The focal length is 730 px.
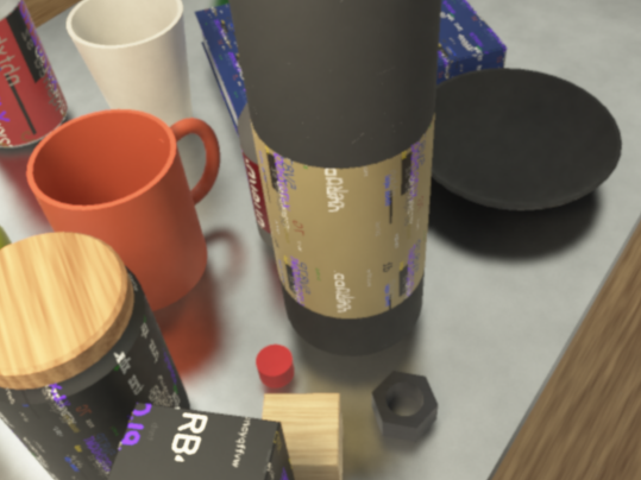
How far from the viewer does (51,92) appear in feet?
1.877

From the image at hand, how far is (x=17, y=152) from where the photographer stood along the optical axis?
1.894 ft

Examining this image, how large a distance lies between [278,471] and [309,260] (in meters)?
0.109

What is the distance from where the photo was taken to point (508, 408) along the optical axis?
406mm

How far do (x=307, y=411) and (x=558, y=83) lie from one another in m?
0.330

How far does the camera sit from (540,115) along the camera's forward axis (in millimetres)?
552

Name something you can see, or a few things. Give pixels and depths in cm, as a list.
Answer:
- cap (275,366): 41.8 cm
- bowl (521,139): 54.2 cm
- nut (409,390): 40.8 cm
- cup (139,64): 50.9 cm

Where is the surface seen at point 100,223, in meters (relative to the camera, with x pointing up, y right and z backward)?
(0.009, -0.120, -0.402)

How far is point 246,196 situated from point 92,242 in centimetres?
20.2

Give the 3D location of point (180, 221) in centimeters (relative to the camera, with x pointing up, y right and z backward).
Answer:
(1.1, -8.4, -43.8)

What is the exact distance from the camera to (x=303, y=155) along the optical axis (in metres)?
0.316

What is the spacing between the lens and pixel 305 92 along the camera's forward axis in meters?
0.289

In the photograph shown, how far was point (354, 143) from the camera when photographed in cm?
30.7

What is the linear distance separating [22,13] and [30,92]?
0.057m

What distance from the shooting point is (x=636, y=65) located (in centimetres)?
59.7
